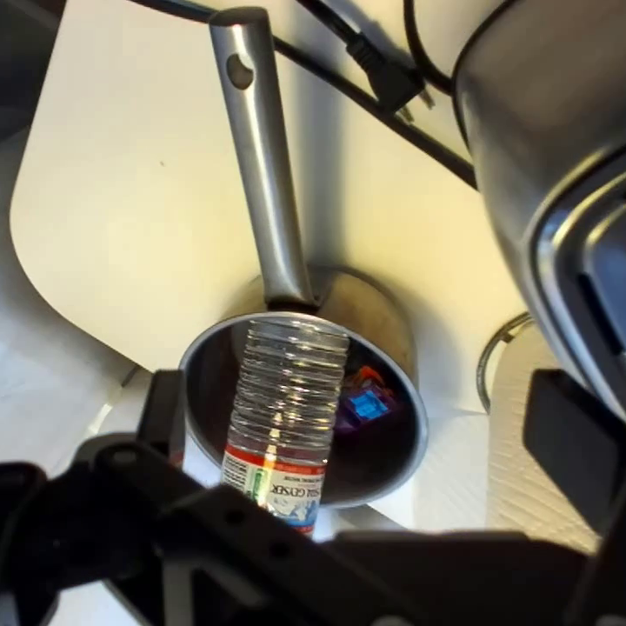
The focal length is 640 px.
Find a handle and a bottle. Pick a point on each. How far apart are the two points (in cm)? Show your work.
Handle: at (239, 29), depth: about 23.9 cm
Bottle: at (293, 359), depth: about 37.2 cm
Offset in the image plane: about 13.6 cm
Depth offset = 37.2 - 23.9 = 13.3 cm
Distance = sqrt(offset in the image plane^2 + depth offset^2) = sqrt(13.6^2 + 13.3^2) = 19.0 cm
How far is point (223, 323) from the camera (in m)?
0.36
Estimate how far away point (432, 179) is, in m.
0.36
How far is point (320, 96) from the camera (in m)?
0.35
